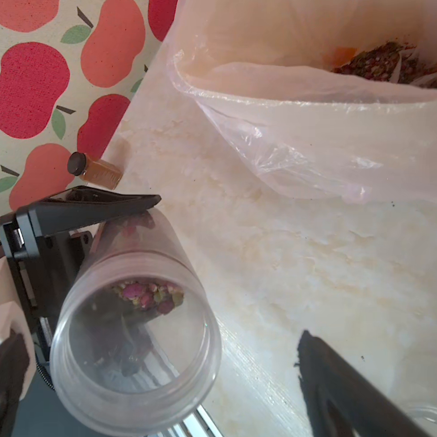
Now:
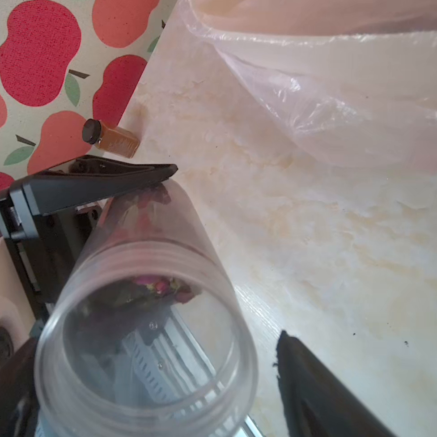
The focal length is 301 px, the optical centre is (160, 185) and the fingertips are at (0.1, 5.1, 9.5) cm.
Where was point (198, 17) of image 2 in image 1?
[182, 77]
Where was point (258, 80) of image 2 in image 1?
[229, 127]
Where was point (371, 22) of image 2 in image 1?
[307, 93]
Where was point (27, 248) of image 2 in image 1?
[28, 267]
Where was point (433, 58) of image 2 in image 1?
[348, 121]
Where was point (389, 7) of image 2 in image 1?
[319, 83]
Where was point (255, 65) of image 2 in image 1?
[227, 115]
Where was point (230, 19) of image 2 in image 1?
[207, 81]
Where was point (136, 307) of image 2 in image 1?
[121, 321]
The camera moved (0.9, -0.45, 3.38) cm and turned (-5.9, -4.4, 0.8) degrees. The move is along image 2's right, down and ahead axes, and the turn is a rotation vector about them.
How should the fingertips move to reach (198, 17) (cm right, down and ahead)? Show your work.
Match in image 1: (182, 77)
Lens distortion: small, but non-square pixels can throw off triangulation
Depth ≈ 17.9 cm
Right of the camera ≈ 2.3 cm
Down from the camera ≈ -9.3 cm
From the fingertips = (right, down, depth) - fingertips = (2.3, -9.3, 17.9) - (0.1, 5.1, 9.5) = (2.2, -14.4, 8.4) cm
Is that point where the fingertips would close? no
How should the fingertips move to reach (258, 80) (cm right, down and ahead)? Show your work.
Match in image 1: (229, 127)
Lens distortion: small, but non-square pixels can throw off triangulation
Depth ≈ 18.0 cm
Right of the camera ≈ 5.9 cm
Down from the camera ≈ -5.8 cm
From the fingertips = (right, down, depth) - fingertips = (5.9, -5.8, 18.0) - (0.1, 5.1, 9.5) = (5.8, -10.9, 8.5) cm
Is that point where the fingertips would close? no
